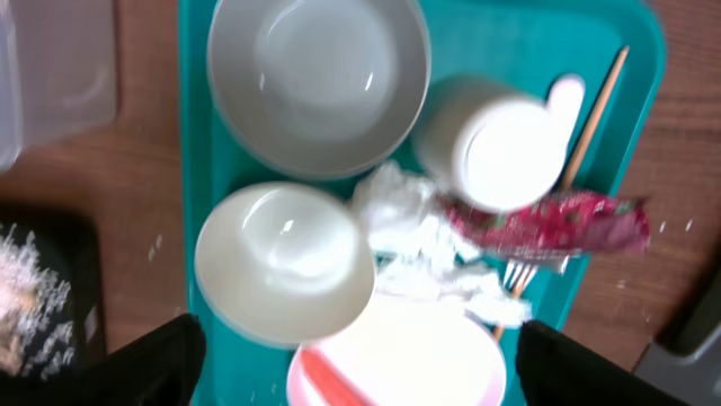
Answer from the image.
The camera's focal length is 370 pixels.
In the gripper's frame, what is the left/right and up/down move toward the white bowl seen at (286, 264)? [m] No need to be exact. left: 0.06 m, then down: 0.10 m
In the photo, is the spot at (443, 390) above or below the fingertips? below
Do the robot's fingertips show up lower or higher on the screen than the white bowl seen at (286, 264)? lower
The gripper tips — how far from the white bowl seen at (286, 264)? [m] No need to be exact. about 0.20 m
